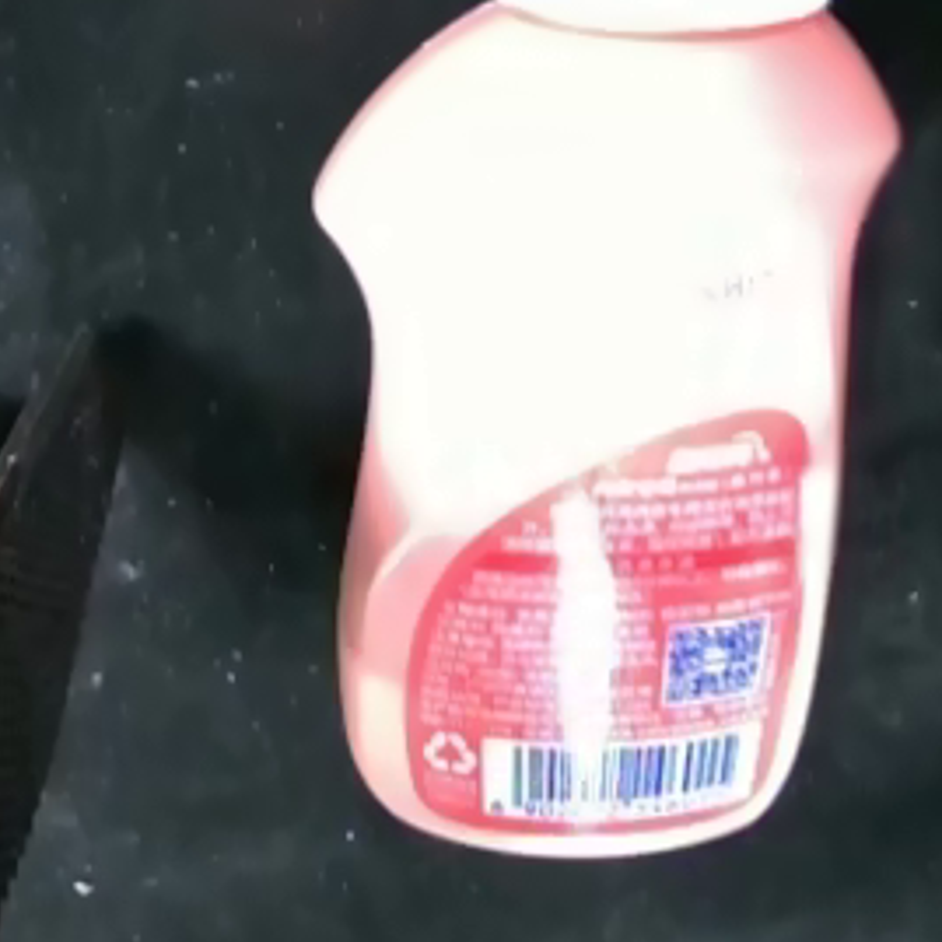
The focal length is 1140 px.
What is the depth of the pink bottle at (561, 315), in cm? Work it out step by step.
Actual size ≈ 4.4 cm
Opposite edges: (369, 315), (849, 315)
Size in the image = 849 − 369 = 480 px
Depth = focal length × actual size ÷ size in the image = 1140 × 4.4 ÷ 480 = 10.4 cm
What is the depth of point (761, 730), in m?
0.12
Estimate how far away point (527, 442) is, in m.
0.10
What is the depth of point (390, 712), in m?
0.12
